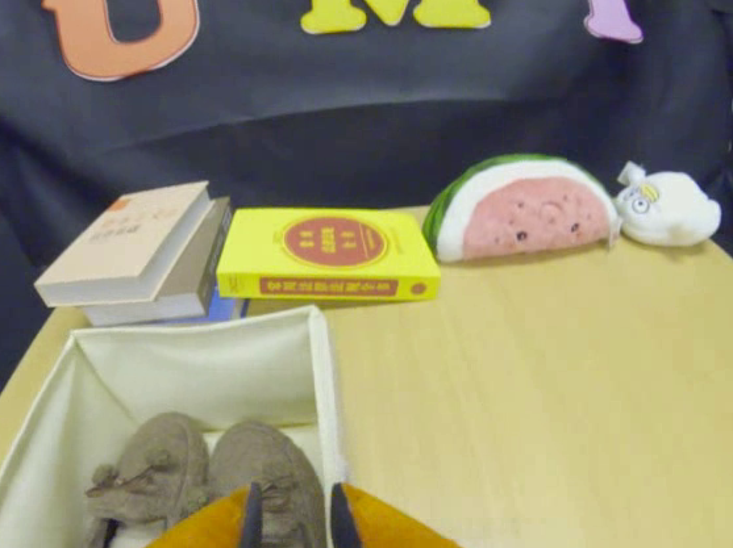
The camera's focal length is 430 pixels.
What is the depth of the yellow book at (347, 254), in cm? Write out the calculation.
Physical span: about 26.3 cm
Edges: (223, 251), (432, 257)
Span in pixels = sqrt((432 - 223)^2 + (257 - 251)^2) = 209 px
Depth = focal length * physical span / span in pixels = 430 * 26.3 / 209 = 54.1 cm
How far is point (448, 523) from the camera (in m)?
0.271
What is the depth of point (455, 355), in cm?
42.5
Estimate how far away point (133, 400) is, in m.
0.310
